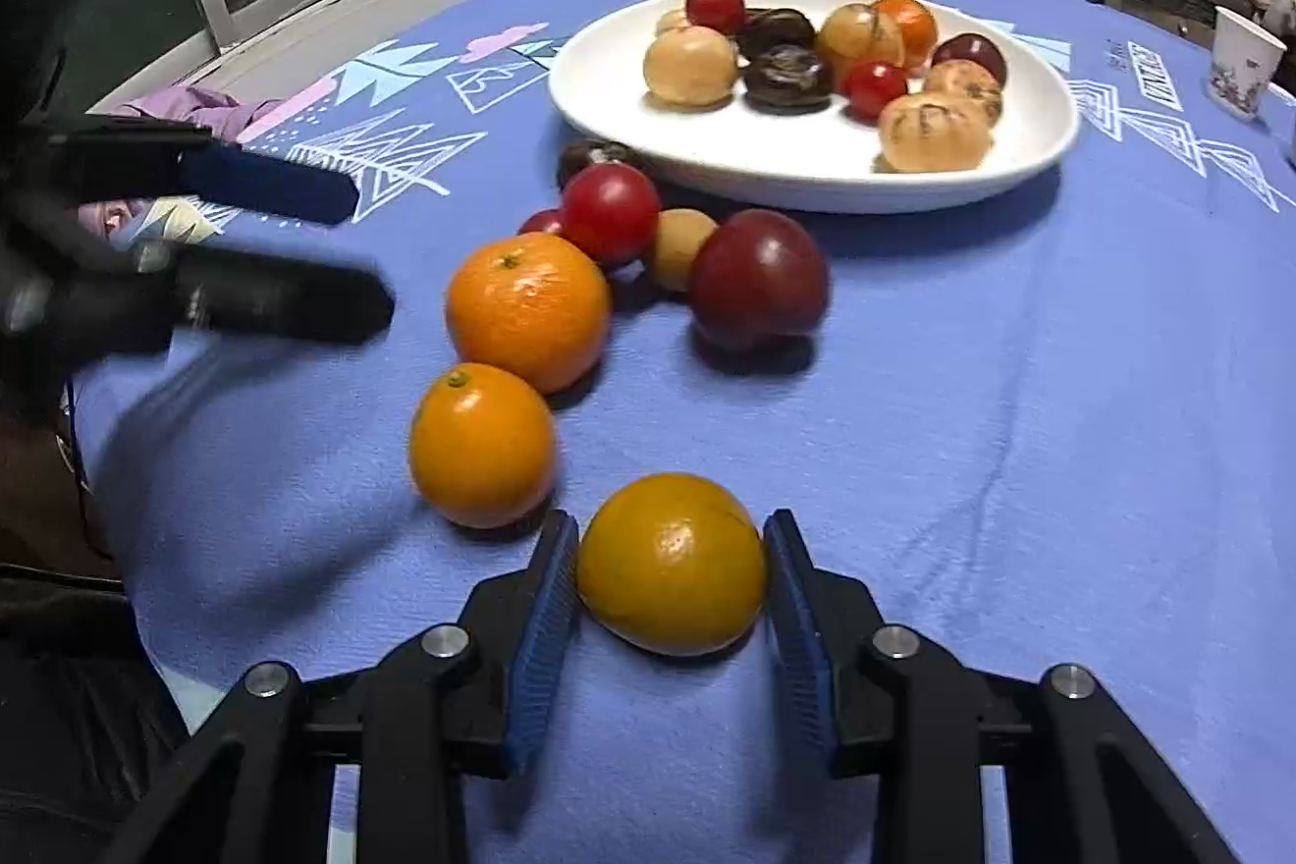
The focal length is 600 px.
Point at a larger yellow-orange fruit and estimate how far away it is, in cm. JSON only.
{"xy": [526, 306], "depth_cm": 15.0}
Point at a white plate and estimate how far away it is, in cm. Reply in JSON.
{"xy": [804, 178], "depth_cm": 17.5}
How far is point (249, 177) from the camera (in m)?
0.144
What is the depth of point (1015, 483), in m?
0.138
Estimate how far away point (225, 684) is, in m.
0.114
